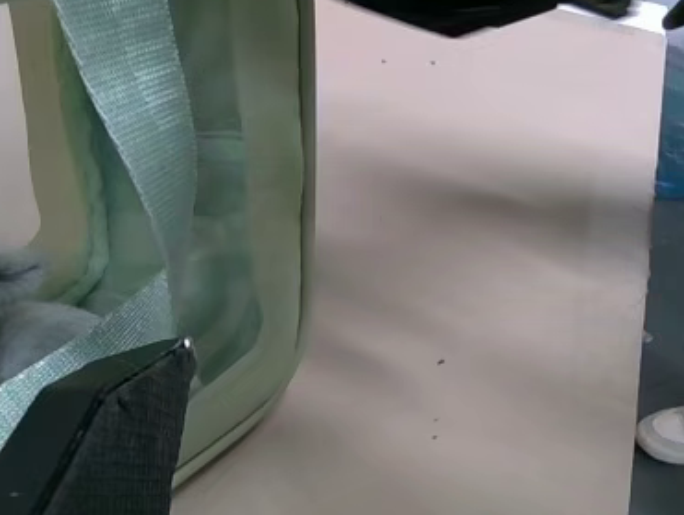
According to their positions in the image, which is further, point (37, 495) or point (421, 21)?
point (421, 21)

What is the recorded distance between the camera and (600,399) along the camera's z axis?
0.807 ft

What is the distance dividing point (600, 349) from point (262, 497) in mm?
140

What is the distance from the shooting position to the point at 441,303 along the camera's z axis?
0.282 meters

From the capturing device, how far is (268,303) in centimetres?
21.4

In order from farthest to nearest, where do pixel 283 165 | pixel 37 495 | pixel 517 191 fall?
pixel 517 191 > pixel 283 165 > pixel 37 495

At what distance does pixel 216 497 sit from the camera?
0.199 meters

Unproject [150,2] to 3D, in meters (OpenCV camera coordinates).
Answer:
(-0.037, -0.049, 0.147)

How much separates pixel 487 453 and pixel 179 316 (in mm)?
103

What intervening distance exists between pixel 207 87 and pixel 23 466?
128 mm

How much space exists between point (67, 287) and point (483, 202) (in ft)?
0.626

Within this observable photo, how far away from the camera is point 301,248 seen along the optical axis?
0.707ft

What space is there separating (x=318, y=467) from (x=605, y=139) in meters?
0.287

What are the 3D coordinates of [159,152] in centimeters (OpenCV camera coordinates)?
(-3.7, -2.2, 15.6)

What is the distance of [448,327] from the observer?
0.270 m

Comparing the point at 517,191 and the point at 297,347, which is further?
the point at 517,191

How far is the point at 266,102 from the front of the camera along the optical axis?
0.615ft

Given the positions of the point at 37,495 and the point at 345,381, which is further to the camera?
the point at 345,381

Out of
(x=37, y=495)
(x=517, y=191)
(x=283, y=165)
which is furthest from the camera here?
(x=517, y=191)

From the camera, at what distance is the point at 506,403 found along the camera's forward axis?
0.788 ft

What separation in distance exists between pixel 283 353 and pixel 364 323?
1.99 inches

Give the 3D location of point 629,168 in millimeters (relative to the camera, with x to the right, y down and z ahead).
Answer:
(155, -48, 392)

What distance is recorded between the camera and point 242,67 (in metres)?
0.181
